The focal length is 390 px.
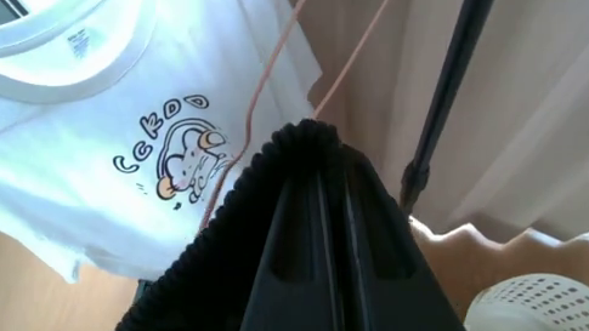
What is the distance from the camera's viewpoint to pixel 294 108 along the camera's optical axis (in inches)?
25.16

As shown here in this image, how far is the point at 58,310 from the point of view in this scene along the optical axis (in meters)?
1.329

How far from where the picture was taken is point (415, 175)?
512 mm

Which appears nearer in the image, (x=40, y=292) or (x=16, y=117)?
(x=16, y=117)

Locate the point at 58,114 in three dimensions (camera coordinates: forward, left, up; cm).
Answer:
(43.9, 26.3, 5.7)

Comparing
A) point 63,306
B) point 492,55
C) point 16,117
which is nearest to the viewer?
point 16,117

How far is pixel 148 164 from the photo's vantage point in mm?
569

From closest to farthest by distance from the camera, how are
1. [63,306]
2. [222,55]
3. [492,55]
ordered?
[222,55] → [492,55] → [63,306]

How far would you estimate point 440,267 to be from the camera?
1.282 meters

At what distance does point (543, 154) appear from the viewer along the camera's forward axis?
0.833 m

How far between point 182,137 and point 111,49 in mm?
210

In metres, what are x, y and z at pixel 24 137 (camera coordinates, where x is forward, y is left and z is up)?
(0.438, 0.301, 0.031)

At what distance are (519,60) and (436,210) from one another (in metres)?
0.653

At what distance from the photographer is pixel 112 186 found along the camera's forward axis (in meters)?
0.574

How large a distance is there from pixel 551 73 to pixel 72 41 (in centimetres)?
66.2

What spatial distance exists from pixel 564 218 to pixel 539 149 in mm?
426

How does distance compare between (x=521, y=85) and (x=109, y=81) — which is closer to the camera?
(x=109, y=81)

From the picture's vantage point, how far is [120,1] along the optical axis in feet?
1.311

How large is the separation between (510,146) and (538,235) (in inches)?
24.74

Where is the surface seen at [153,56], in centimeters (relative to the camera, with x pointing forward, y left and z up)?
(46.0, 16.4, 12.7)

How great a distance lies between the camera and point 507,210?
1.123 meters

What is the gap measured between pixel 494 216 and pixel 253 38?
0.980m

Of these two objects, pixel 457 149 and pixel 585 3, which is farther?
pixel 457 149
